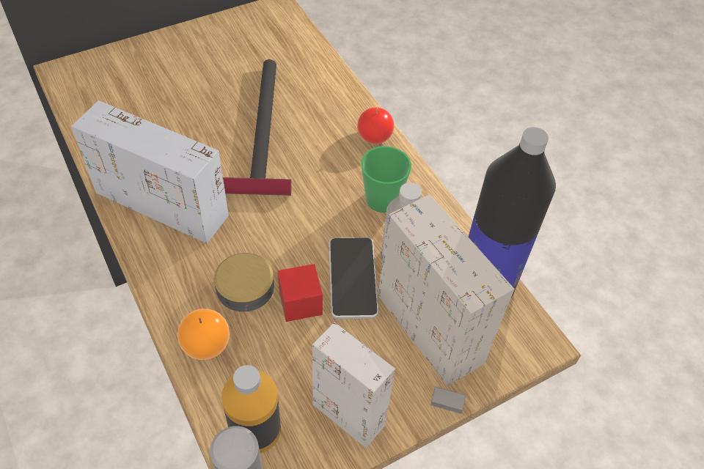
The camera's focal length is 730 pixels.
which is nearer, the cup at (386, 171) or the bottle at (253, 404)

bottle

which is nearer, pixel (304, 301) or pixel (235, 128)

pixel (304, 301)

which is nearer, the cube at (300, 292) or the box at (350, 384)

box

which is nearer, pixel (314, 386) or pixel (45, 17)

pixel (314, 386)

which is nearer, pixel (249, 448) or pixel (418, 143)

pixel (249, 448)

What is the distance between the camera and pixel (416, 266)? (Unit: meters)

0.922

